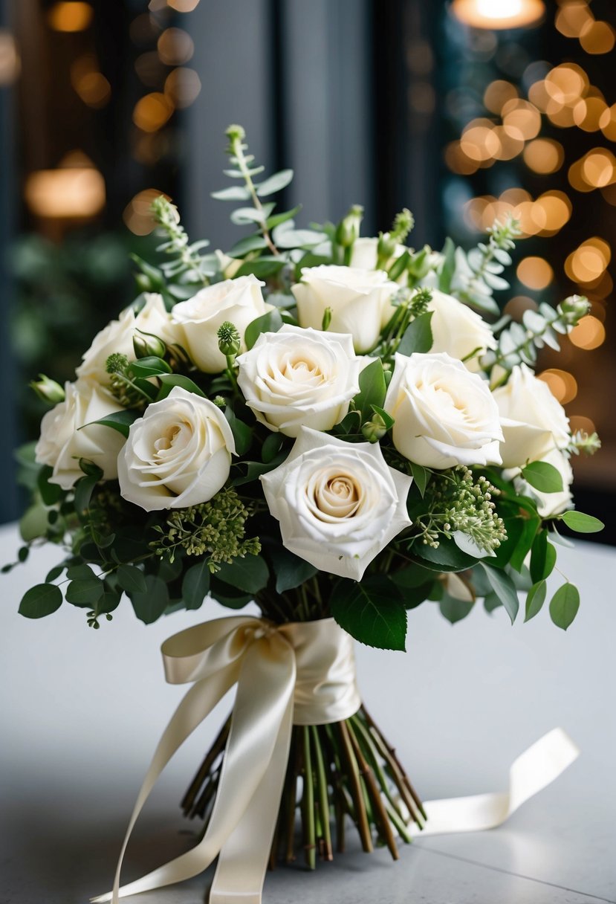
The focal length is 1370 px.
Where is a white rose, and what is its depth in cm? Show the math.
Position in the image: (337, 502)
Edges: (288, 456), (386, 545)
Span in the image = sqrt((386 - 288)**2 + (545 - 456)**2) = 132 px
True span ~ 6.8 cm
Distance = focal length * true span / span in the image = 1370 * 6.8 / 132 = 70.6 cm
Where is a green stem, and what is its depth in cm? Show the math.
Position in the image: (308, 804)
Edges: (306, 725), (310, 867)
Span in the image = sqrt((310 - 306)**2 + (867 - 725)**2) = 142 px
True span ~ 8.6 cm
Distance = focal length * true span / span in the image = 1370 * 8.6 / 142 = 83.0 cm
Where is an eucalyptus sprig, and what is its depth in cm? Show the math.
Position in the image: (533, 335)
Edges: (487, 368), (585, 297)
Span in the image = sqrt((585 - 487)**2 + (368 - 297)**2) = 121 px
True span ~ 7.6 cm
Distance = focal length * true span / span in the image = 1370 * 7.6 / 121 = 86.0 cm
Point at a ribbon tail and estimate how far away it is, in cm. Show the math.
Position in the image: (508, 801)
Edges: (413, 833), (575, 745)
Span in the image = sqrt((575 - 413)**2 + (833 - 745)**2) = 184 px
True span ~ 12.0 cm
Distance = focal length * true span / span in the image = 1370 * 12.0 / 184 = 89.3 cm
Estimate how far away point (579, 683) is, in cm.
107.8
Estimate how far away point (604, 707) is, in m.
1.03
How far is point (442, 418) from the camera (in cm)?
72.3
